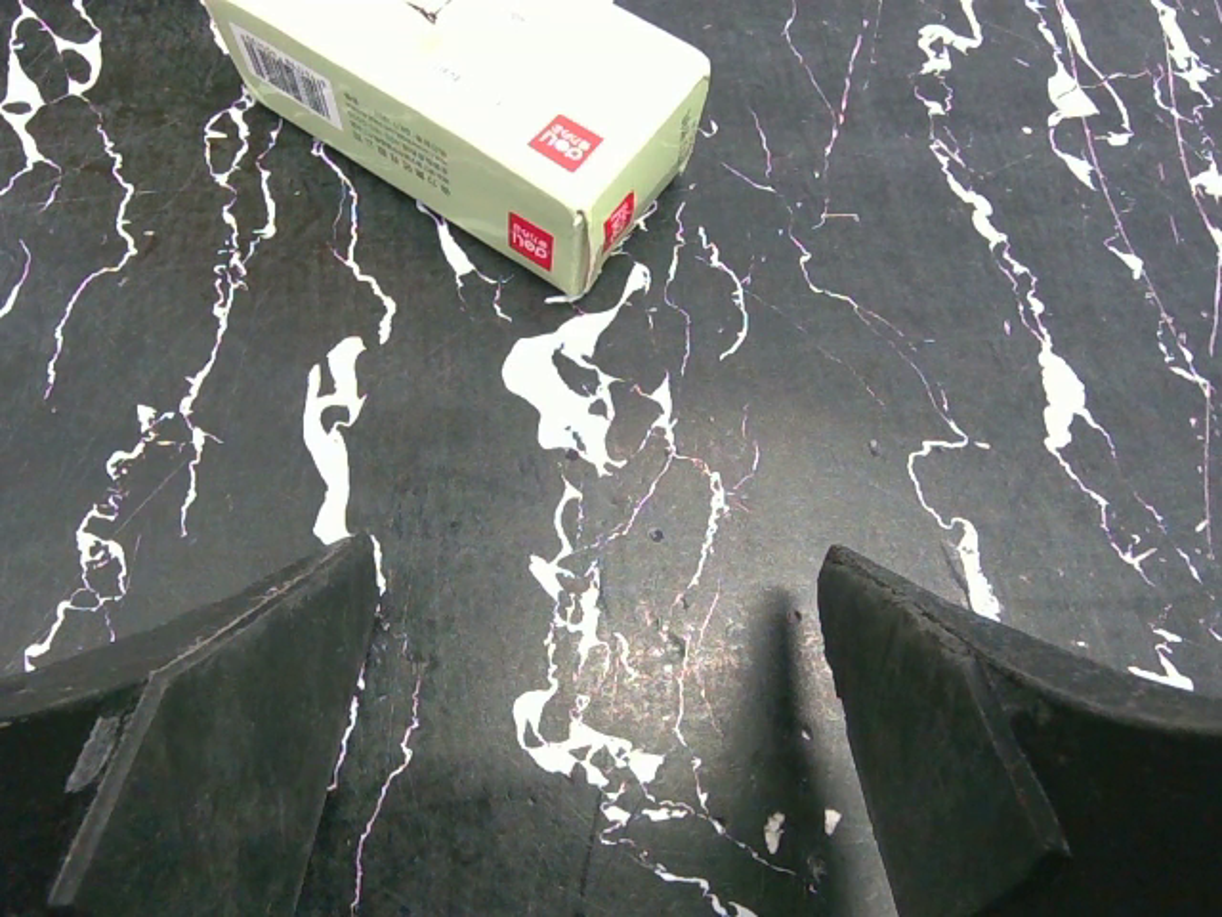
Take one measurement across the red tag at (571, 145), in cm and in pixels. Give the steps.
Real size ≈ 1.1 cm
Edges: (545, 129), (587, 155)
Apparent size = √((587 - 545)² + (155 - 129)²) = 49 px
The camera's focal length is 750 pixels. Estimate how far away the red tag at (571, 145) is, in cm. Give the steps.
Distance from the camera = focal length · real size / apparent size = 750 · 1.1 / 49 = 16.8 cm
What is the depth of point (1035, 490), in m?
0.18
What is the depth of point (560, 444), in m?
0.17
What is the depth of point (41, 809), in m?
0.06
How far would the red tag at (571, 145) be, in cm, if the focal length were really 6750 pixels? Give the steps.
Distance from the camera = focal length · real size / apparent size = 6750 · 1.1 / 49 = 151.5 cm
